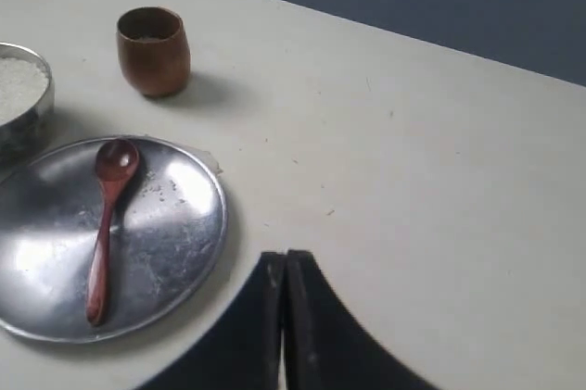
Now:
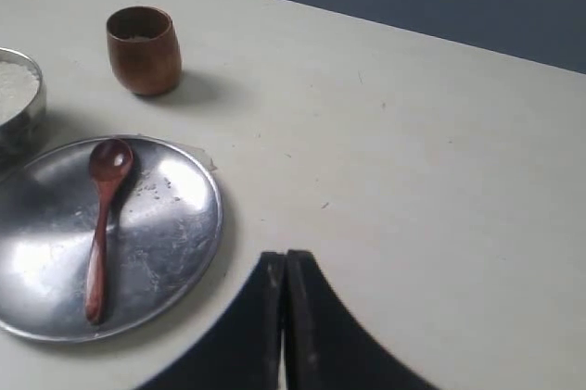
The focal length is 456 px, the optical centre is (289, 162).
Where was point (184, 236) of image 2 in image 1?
[187, 239]
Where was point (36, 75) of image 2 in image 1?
[45, 73]
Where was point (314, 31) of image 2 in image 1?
[324, 37]
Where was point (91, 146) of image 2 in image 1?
[97, 146]
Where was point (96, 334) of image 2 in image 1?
[97, 336]
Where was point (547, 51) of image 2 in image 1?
[557, 64]
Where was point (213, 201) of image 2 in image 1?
[218, 205]
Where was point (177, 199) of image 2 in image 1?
[182, 201]
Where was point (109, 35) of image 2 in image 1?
[120, 35]
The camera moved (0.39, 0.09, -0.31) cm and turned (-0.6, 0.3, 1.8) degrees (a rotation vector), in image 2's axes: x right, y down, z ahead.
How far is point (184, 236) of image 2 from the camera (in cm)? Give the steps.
Match in image 1: (187, 239)
Lens distortion: small
Without the rotation = (187, 239) rotated by (0.6, -0.3, -1.8) degrees = (187, 237)
Shift in x = 187 - 184 = 3 px, too small to triangulate
Depth by eye ≈ 38.9 cm
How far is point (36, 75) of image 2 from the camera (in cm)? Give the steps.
Match in image 1: (45, 73)
Lens distortion: small
Without the rotation = (45, 73) rotated by (0.6, -0.3, -1.8) degrees = (39, 76)
Shift in x = 39 - 36 = 3 px, too small to triangulate
Depth by eye ≈ 43.6 cm
